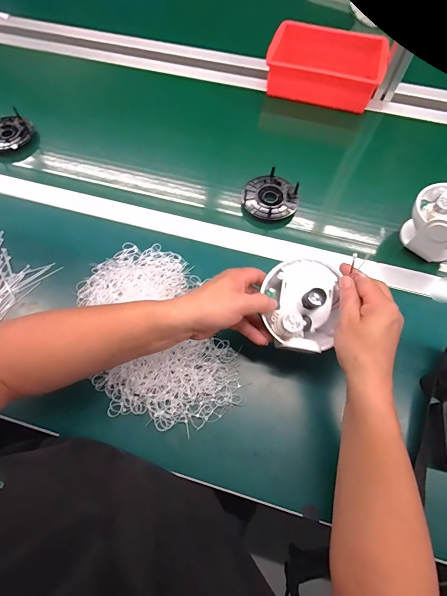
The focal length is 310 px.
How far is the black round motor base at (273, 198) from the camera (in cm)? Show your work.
Edge pixels: (242, 196), (298, 196)
Physical size ~ 10.3 cm
Apparent size = 298 - 242 = 56 px
Distance = focal length * physical size / apparent size = 310 * 10.3 / 56 = 57.0 cm
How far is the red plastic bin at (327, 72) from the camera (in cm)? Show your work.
Edge pixels: (265, 55), (385, 75)
Physical size ~ 27.1 cm
Apparent size = sqrt((385 - 265)**2 + (75 - 55)**2) = 122 px
Distance = focal length * physical size / apparent size = 310 * 27.1 / 122 = 68.9 cm
